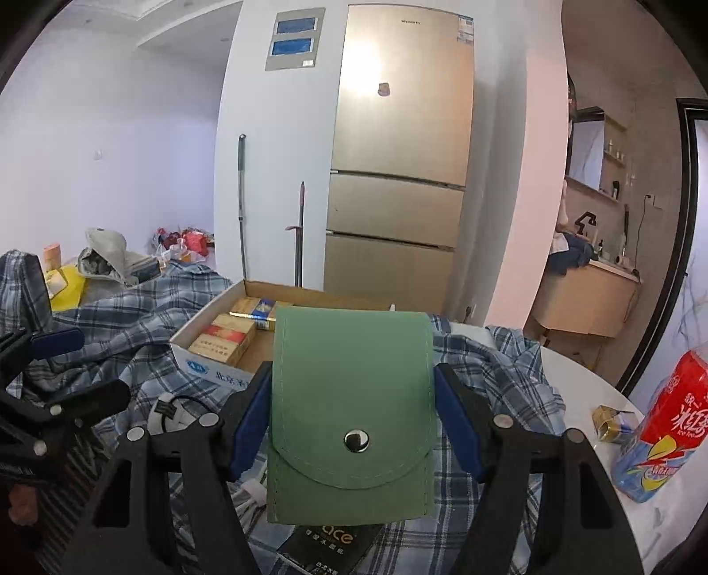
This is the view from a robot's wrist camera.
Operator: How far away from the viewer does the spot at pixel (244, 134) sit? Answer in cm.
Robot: The camera is 137.8cm from the spot at pixel (244, 134).
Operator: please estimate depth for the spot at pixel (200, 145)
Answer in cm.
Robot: 254.2cm.
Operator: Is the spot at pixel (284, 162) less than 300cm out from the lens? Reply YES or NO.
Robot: YES
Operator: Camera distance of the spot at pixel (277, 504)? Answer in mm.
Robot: That's 77mm.
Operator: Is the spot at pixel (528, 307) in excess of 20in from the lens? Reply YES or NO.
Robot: YES
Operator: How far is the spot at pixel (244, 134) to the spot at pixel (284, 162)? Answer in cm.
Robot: approx 35.2cm
